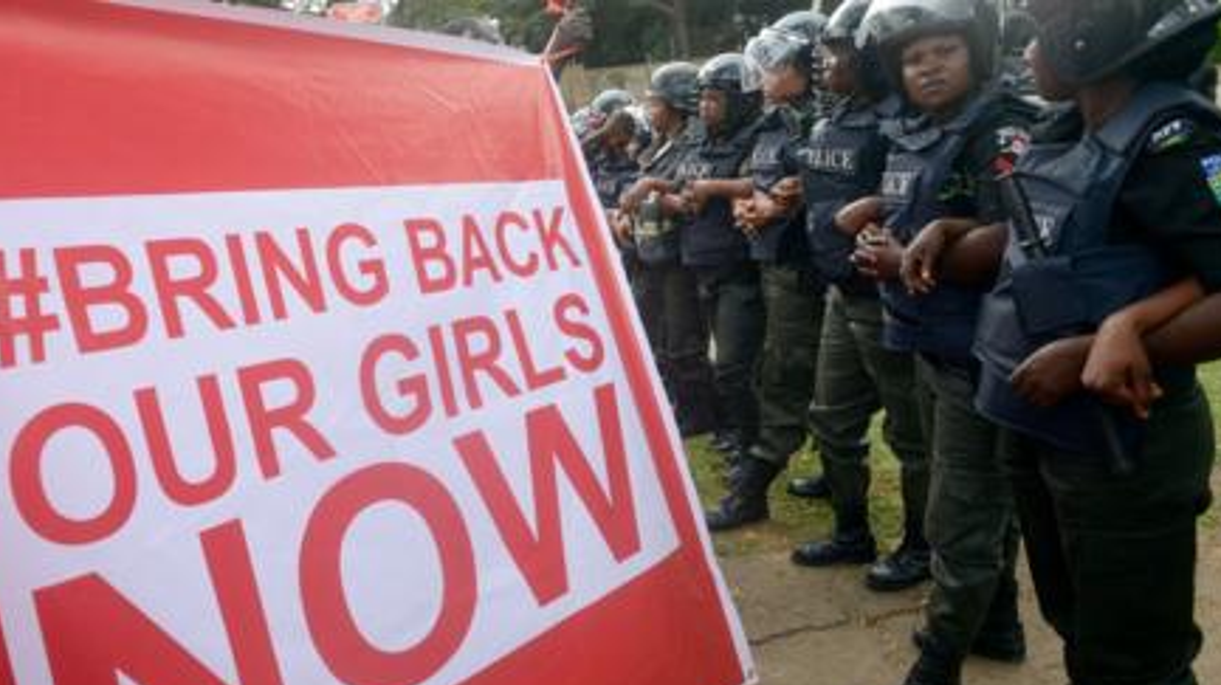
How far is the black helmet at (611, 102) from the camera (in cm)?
791.0
